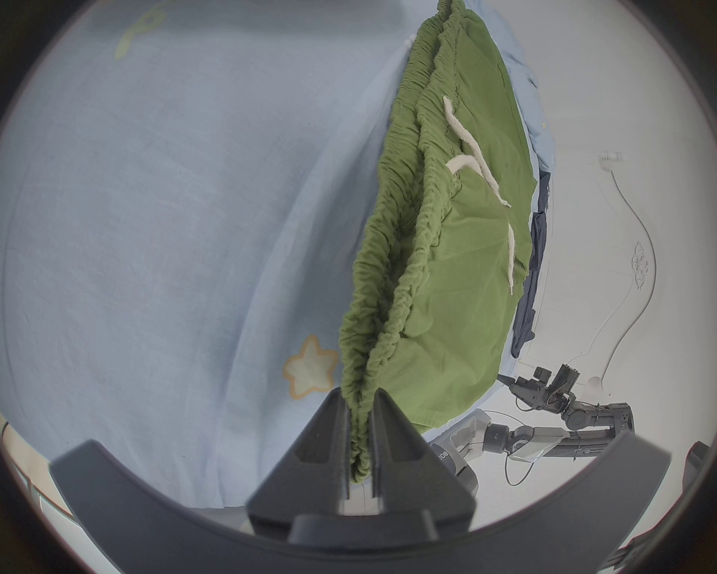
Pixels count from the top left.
The estimated depth of the surface at [257, 380] from the camera is 3.2 inches.
The estimated depth of the surface at [255, 237] from the camera is 2.8 inches.
The estimated depth of the surface at [240, 248] from the camera is 2.7 inches.
The estimated depth of the surface at [326, 322] from the camera is 3.9 inches.
The estimated depth of the surface at [274, 176] from the camera is 2.8 inches.
The estimated depth of the surface at [364, 212] from the camera is 4.0 inches.
The Euclidean distance from the surface at [364, 212] to the surface at [336, 131] measures 1.8 inches.
